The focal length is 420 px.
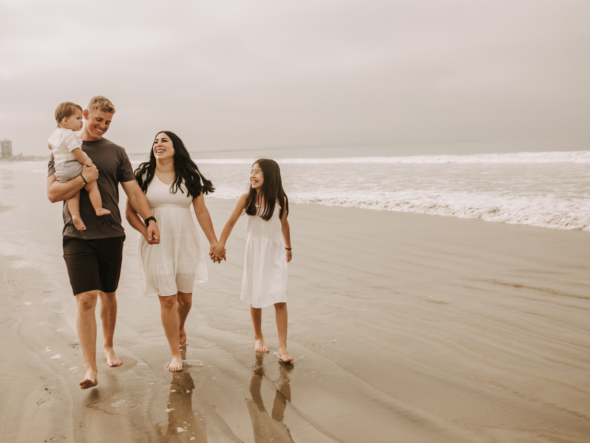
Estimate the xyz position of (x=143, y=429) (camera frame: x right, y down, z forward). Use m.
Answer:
(-0.93, 1.27, 2.56)

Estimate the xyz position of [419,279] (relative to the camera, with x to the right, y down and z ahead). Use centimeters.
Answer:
(166, 78, 560)

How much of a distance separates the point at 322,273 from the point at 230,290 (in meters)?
1.41

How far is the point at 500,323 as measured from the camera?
4156mm

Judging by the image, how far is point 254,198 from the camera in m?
3.63

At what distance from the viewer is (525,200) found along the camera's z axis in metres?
11.1

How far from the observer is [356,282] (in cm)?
561

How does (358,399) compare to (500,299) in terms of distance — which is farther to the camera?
(500,299)

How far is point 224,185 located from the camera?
2112cm

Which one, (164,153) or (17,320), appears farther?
(17,320)

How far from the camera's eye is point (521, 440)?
2440 millimetres

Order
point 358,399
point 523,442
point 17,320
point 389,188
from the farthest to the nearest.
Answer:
1. point 389,188
2. point 17,320
3. point 358,399
4. point 523,442

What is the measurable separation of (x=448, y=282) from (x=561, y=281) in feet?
4.40

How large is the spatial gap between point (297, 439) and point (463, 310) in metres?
2.73

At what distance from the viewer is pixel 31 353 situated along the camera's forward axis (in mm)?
3661

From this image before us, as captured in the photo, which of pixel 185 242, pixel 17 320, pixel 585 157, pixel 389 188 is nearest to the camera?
pixel 185 242

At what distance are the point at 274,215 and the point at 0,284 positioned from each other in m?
4.41

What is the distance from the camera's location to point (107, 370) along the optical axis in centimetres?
336

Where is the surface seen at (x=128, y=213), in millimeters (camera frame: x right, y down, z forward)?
(-1443, -65, 3627)

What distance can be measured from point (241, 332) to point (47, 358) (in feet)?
5.54

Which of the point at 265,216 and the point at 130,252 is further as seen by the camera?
the point at 130,252

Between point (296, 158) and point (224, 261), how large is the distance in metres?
53.4

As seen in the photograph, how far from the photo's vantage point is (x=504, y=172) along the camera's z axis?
20.7 meters
